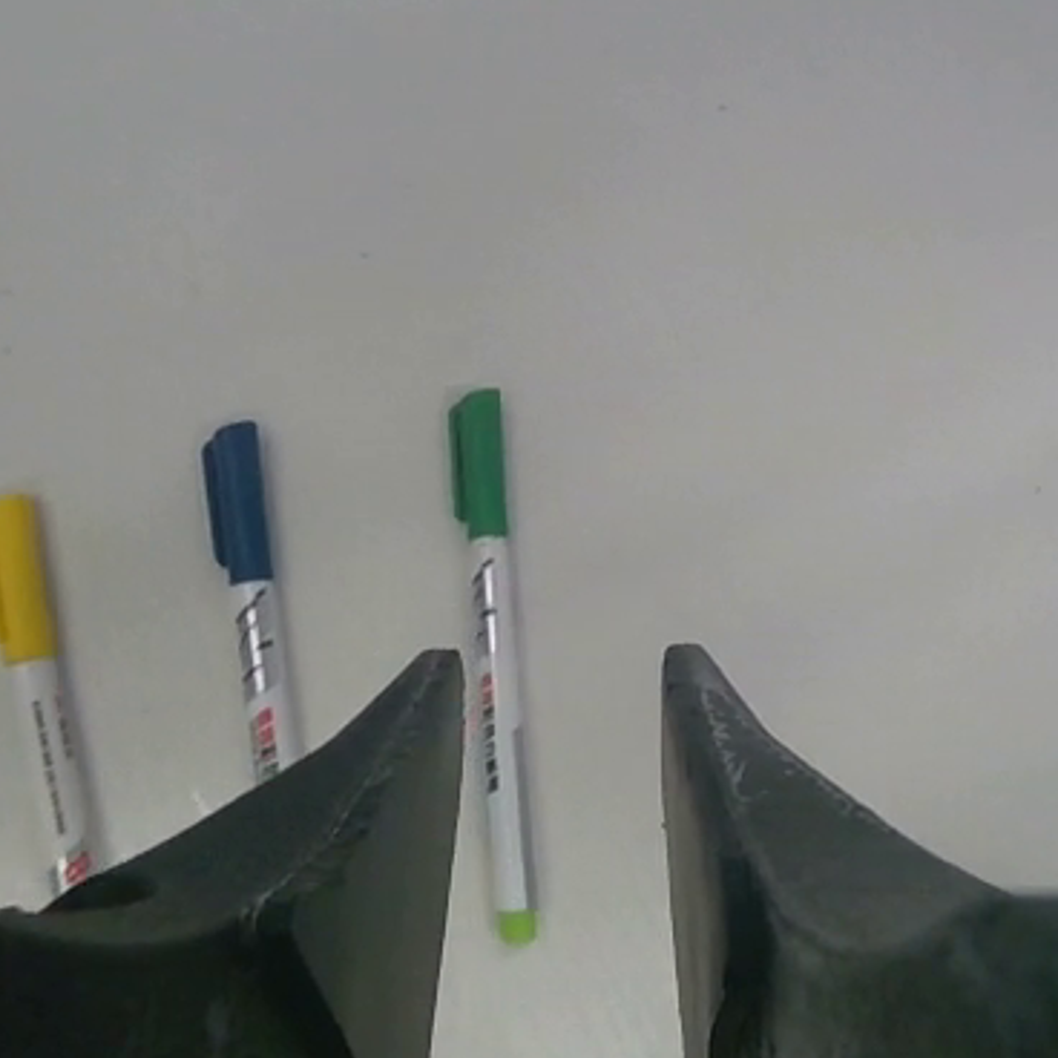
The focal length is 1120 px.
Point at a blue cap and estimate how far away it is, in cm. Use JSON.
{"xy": [228, 458], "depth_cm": 28.3}
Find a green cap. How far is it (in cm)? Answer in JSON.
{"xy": [478, 449], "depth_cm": 30.6}
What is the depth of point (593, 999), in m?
0.28
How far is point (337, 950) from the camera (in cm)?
7.5
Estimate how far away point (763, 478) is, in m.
0.34
